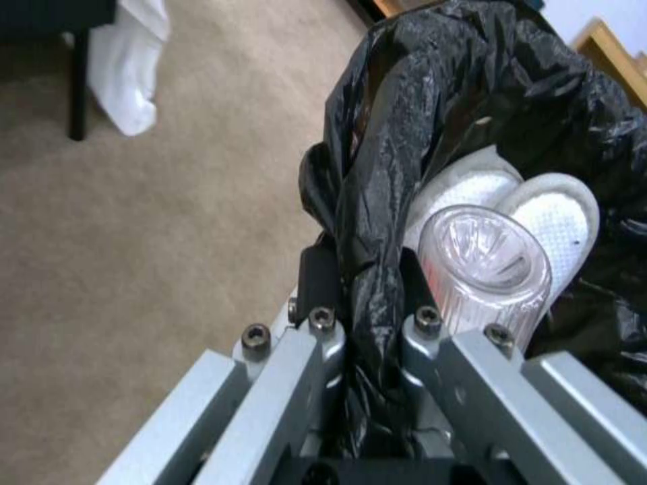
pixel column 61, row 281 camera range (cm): 48.4
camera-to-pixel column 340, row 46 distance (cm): 144.5
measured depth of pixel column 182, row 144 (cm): 72.1
